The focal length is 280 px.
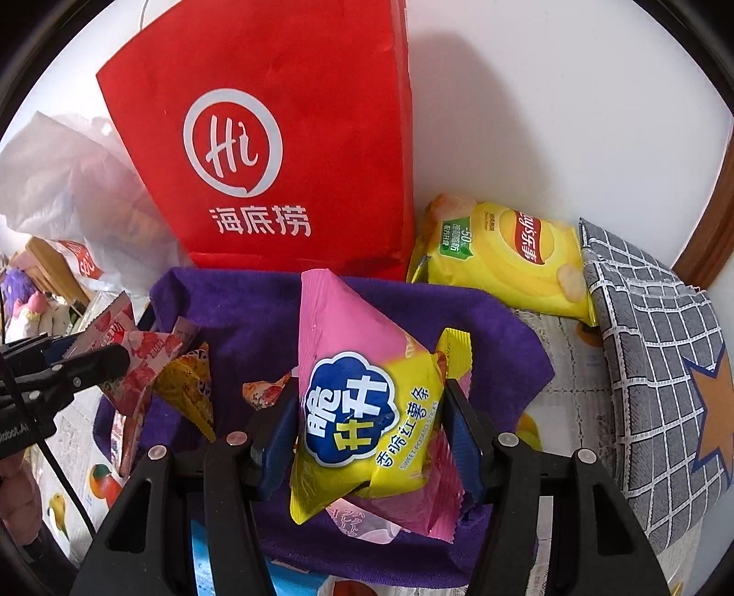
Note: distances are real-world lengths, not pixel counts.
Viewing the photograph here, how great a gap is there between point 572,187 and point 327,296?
30.2 cm

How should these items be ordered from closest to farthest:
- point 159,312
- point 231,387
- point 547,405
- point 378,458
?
point 378,458 → point 547,405 → point 231,387 → point 159,312

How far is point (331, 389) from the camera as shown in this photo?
90 millimetres

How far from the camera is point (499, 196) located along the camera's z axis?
26.9 cm

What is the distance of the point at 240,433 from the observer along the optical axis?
0.075 metres

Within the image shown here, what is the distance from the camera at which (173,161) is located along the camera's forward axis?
15.3cm

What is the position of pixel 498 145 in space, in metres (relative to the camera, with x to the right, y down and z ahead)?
(0.125, -0.165, 0.224)

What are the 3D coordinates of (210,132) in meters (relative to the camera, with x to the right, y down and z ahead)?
(-0.105, -0.117, 0.134)

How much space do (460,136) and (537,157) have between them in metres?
0.085

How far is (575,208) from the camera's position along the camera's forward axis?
252 mm

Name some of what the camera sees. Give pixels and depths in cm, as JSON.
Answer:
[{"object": "purple cloth", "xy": [486, 320], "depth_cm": 19.7}, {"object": "red paper bag", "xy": [275, 137], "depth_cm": 13.6}]

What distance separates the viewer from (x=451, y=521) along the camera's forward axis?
103 millimetres

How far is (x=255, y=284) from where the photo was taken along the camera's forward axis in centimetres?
24.3

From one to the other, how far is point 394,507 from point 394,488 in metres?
0.019

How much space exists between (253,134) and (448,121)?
18.0 cm

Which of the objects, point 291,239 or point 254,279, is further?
point 254,279

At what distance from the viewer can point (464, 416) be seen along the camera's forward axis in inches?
3.44

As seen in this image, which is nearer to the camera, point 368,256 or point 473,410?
point 473,410
